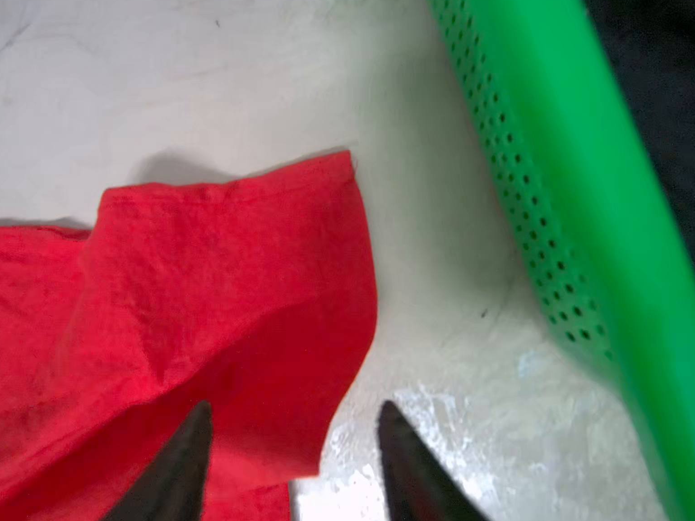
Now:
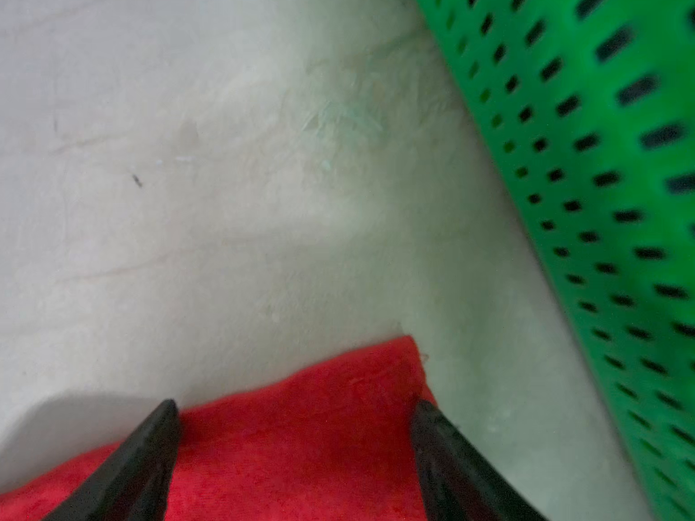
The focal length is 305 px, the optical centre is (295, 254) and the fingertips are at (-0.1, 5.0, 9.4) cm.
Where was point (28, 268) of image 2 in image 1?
[155, 72]
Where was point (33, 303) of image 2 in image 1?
[155, 90]
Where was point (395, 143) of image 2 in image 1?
out of view
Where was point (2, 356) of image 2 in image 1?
[137, 119]
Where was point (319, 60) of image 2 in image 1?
out of view
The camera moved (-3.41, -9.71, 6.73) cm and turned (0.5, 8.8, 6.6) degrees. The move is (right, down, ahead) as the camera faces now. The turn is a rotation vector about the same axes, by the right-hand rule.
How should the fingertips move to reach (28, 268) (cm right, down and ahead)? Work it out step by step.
Same point in image 1: (155, 72)
Lens distortion: small, but non-square pixels can throw off triangulation
Depth ≈ 10.6 cm
Right of the camera = (x − centre x) × depth ÷ focal length = (28 − 295) × 10.6 ÷ 305 = -9.3 cm
Down from the camera = (y − centre y) × depth ÷ focal length = (268 − 254) × 10.6 ÷ 305 = 0.5 cm
From the fingertips = (right, down, depth) − fingertips = (-9.3, 0.5, 10.6) − (-0.1, 5.0, 9.4) = (-9.2, -4.5, 1.2) cm
Between the fingers? no
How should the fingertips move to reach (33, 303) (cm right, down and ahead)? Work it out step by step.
Same point in image 1: (155, 90)
Lens distortion: small, but non-square pixels can throw off triangulation
Depth ≈ 10.5 cm
Right of the camera = (x − centre x) × depth ÷ focal length = (33 − 295) × 10.5 ÷ 305 = -9.0 cm
Down from the camera = (y − centre y) × depth ÷ focal length = (303 − 254) × 10.5 ÷ 305 = 1.7 cm
From the fingertips = (right, down, depth) − fingertips = (-9.0, 1.7, 10.5) − (-0.1, 5.0, 9.4) = (-8.9, -3.3, 1.1) cm
Between the fingers? no
